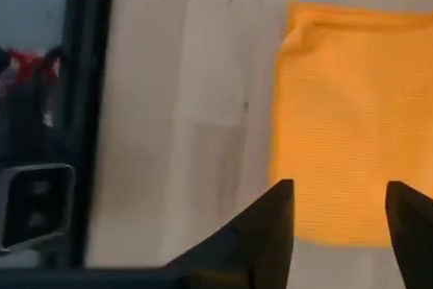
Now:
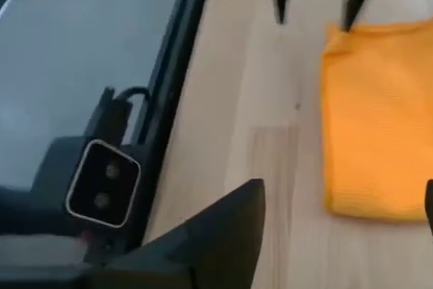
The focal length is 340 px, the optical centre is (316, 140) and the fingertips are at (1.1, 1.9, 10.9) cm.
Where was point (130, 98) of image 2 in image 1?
[43, 73]
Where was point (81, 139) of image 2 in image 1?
out of view
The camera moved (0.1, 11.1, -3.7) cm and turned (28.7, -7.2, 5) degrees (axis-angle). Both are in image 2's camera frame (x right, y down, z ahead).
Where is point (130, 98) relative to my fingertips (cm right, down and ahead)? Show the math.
In image 1: (43, 73)
Lens distortion: small
Without the rotation = (43, 73) rotated by (-28.7, 7.2, -5) degrees = (100, 268)
Shift in y = 268 - 98 = 170 px
Pixels from centre = 268 - 140 = 128 px
Depth = (focal length * move down - pixels from centre * move ahead) / shift = (340 * 11.1 - 128 * (-3.7)) / 170 = (3774 - (-473.6)) / 170 = 4247.6 / 170 = 25.0 cm
Right of the camera = (x - centre x) * depth / focal length = (130 - 316) * 25.0 / 340 = -13.7 cm
Down from the camera = (y - centre y) * depth / focal length = (98 - 140) * 25.0 / 340 = -3.1 cm
From the fingertips = (right, down, depth) - fingertips = (-13.7, -3.1, 25.0) - (1.1, 1.9, 10.9) = (-14.8, -5.0, 14.1) cm
Is that point where the fingertips would close? no
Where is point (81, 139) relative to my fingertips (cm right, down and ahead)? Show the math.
In image 1: out of view, so can't triangulate
Estimated depth ≈ 18.2 cm
Right of the camera = (x - centre x) * depth / focal length = (81 - 316) * 18.2 / 340 = -12.6 cm
Down from the camera = (y - centre y) * depth / focal length = (139 - 140) * 18.2 / 340 = -0.1 cm
From the fingertips = (right, down, depth) - fingertips = (-12.6, -0.1, 18.2) - (1.1, 1.9, 10.9) = (-13.7, -2.0, 7.3) cm
Is that point where the fingertips would close? no
